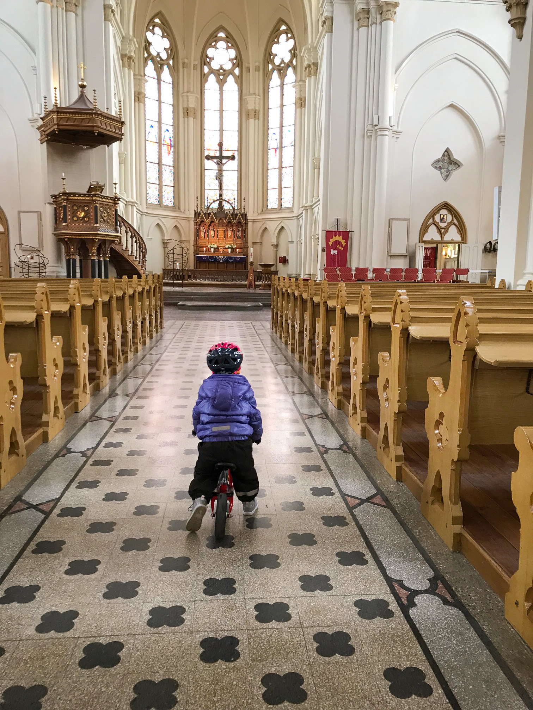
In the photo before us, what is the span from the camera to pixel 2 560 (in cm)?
251

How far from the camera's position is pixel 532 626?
1.93 meters

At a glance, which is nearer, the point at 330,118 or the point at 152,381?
the point at 152,381

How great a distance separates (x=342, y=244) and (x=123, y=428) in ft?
44.6

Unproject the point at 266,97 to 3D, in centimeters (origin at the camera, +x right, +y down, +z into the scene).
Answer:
(1, -1196, 2534)

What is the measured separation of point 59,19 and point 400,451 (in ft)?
50.9

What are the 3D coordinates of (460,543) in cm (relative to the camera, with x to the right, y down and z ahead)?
(92, 90, 260)

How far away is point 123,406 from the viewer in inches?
205

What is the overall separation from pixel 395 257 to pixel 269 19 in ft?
47.2

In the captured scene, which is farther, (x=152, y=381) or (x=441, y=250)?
(x=441, y=250)

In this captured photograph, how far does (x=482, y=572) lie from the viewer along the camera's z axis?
94.0 inches

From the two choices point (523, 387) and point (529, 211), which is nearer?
point (523, 387)

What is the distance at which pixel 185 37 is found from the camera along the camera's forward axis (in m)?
24.6

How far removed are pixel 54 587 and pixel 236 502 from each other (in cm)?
116

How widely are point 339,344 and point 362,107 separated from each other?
45.6 feet

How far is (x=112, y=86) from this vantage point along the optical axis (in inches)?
608

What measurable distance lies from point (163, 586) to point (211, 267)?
23133mm

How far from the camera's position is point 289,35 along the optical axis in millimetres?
24125

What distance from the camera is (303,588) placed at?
232 cm

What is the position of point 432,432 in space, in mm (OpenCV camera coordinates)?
(863, 403, 2832)

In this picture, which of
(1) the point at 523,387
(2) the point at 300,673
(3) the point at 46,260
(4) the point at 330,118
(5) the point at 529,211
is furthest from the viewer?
(4) the point at 330,118

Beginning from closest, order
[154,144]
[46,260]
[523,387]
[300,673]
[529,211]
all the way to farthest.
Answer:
1. [300,673]
2. [523,387]
3. [529,211]
4. [46,260]
5. [154,144]

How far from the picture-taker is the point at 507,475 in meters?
3.37
